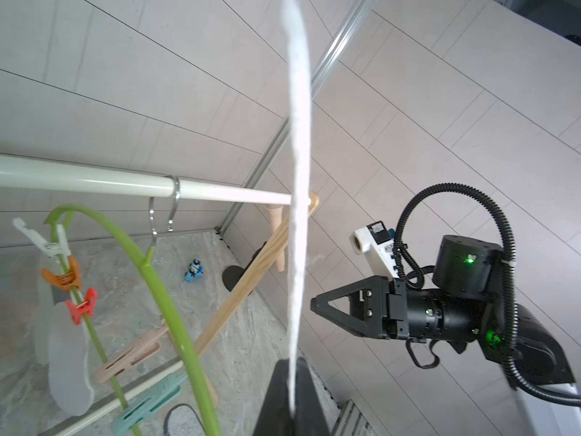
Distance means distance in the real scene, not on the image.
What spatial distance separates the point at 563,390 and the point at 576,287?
389 millimetres

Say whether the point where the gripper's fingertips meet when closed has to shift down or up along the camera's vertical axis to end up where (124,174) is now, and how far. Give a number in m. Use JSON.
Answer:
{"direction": "up", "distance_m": 0.080}

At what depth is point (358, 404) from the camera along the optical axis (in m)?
0.731

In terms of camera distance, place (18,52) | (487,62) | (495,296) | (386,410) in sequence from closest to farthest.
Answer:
(495,296)
(18,52)
(487,62)
(386,410)

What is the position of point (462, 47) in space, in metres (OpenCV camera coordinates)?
(0.402, -0.370, 0.580)

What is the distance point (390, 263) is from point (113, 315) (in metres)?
0.556

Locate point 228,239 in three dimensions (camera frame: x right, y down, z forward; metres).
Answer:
(-0.248, 0.083, 0.974)

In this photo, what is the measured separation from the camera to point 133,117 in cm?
49.7

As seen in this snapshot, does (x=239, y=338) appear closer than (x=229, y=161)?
Yes

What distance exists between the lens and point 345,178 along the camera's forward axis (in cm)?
73.0

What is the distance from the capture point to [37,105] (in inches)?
15.40

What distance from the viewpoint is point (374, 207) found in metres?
0.692

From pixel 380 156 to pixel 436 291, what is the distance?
0.442 m

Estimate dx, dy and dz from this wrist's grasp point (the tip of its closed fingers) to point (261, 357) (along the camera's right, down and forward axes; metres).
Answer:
(-0.080, 0.306, 0.564)

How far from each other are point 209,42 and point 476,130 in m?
0.612

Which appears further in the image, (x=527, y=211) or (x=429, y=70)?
(x=429, y=70)

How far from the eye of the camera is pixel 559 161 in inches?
19.88

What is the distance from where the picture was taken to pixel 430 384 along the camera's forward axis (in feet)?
2.071

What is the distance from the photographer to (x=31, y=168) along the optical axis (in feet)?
0.380

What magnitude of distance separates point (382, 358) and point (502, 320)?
49.9cm

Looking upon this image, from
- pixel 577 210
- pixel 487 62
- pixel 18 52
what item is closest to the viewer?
pixel 18 52

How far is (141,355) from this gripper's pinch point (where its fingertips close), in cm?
24.1

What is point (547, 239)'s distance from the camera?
0.516 metres

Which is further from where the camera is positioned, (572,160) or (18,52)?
(572,160)

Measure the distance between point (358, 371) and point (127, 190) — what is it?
2.616 feet

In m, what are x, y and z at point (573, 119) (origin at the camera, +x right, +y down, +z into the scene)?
(0.567, -0.185, 0.493)

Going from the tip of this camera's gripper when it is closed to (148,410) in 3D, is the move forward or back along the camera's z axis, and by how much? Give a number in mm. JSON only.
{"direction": "forward", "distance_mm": 124}
